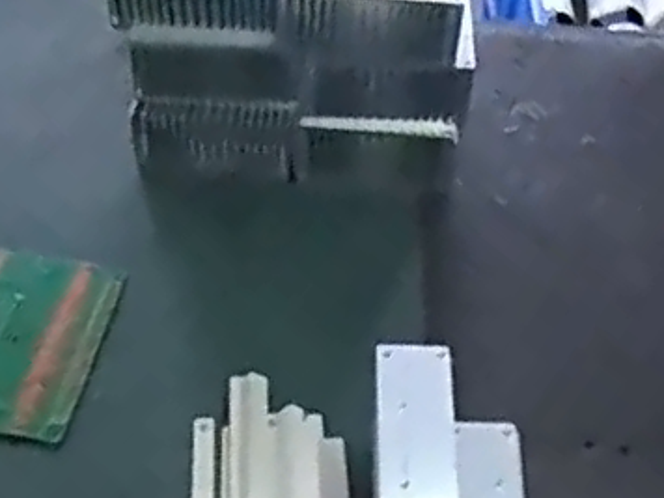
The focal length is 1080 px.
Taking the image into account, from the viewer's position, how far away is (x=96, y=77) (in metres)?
0.975

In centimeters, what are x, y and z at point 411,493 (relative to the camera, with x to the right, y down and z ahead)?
(3.9, 12.1, 53.9)

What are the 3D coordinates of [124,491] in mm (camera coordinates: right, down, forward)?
(-126, 147, 668)

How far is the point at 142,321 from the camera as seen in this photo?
29.69 inches

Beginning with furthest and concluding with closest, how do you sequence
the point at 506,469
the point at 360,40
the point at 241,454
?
the point at 360,40 → the point at 241,454 → the point at 506,469

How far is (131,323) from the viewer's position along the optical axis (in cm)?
75.5

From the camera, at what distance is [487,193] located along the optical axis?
2.810 feet

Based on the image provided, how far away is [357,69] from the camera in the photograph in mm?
788

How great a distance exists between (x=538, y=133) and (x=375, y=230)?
19.2cm

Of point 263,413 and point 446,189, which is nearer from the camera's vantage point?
point 263,413

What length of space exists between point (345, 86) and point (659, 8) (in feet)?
3.125

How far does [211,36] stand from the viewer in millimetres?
784

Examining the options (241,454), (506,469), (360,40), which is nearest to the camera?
(506,469)

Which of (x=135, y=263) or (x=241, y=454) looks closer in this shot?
(x=241, y=454)

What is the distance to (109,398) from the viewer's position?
2.345ft

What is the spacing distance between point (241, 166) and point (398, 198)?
12.5 cm

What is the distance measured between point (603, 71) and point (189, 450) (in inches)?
21.30

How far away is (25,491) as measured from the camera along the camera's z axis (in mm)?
670

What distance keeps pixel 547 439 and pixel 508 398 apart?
0.122ft

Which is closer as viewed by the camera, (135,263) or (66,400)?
(66,400)

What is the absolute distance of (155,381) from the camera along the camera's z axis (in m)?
0.717

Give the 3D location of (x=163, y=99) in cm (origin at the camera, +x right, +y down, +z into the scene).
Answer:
(-12.7, -11.3, 81.9)

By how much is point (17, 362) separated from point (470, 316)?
1.019 feet
